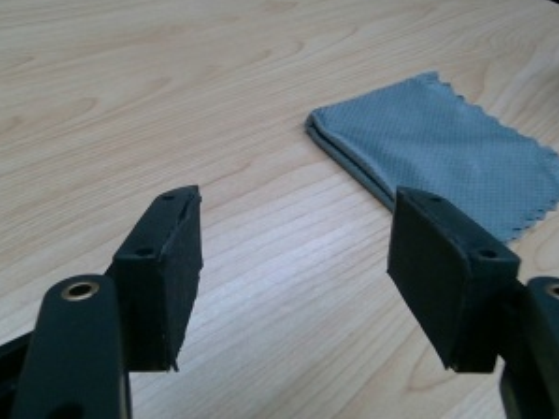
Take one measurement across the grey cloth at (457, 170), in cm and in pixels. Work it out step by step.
Actual size ~ 12.5 cm
Edges: (350, 100), (535, 221)
Apparent size = sqrt((535 - 350)**2 + (221 - 100)**2) = 221 px
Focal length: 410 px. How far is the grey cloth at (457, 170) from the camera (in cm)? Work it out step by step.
Depth = focal length * actual size / apparent size = 410 * 12.5 / 221 = 23.2 cm
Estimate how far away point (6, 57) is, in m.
0.266
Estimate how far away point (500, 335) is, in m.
0.070
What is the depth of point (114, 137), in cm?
22.5
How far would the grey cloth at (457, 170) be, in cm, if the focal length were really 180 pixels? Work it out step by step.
Depth = focal length * actual size / apparent size = 180 * 12.5 / 221 = 10.2 cm
